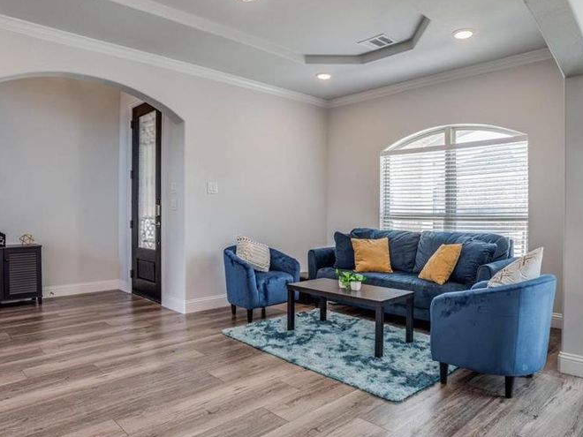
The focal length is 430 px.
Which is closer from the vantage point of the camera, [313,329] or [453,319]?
[453,319]

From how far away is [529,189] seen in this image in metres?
4.22

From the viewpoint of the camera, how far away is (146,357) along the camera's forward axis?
341cm

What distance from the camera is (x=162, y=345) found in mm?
3709

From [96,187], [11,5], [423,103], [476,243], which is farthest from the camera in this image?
[96,187]

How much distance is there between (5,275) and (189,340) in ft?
8.78

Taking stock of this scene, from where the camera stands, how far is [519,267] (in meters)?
2.85

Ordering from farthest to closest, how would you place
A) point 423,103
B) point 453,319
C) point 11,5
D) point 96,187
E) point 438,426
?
point 96,187 → point 423,103 → point 11,5 → point 453,319 → point 438,426

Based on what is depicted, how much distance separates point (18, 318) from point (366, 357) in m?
3.71

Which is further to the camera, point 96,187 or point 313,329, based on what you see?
point 96,187

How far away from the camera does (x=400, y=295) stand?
3491 mm

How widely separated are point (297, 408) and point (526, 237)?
309cm

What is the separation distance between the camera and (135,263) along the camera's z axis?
5846 millimetres

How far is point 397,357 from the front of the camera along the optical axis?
326cm

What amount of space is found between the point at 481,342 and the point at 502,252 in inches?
67.2

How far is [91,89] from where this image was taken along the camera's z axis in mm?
6057

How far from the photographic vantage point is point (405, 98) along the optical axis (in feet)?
17.3

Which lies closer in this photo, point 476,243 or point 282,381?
point 282,381

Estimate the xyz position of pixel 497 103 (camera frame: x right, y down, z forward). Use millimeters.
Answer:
(2195, -1221, 4438)

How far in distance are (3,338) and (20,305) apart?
1.43 metres

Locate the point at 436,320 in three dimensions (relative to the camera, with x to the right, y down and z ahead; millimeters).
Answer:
(965, 673, 2788)

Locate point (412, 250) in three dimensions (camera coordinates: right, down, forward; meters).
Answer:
(1.37, 0.36, 4.75)

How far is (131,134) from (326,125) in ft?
9.07
